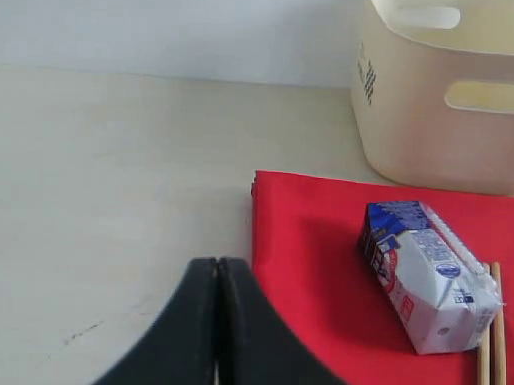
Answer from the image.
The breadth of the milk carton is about 6.1 cm.
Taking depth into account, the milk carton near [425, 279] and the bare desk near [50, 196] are 31.9 cm apart.
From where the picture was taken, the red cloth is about 36.8 cm away.
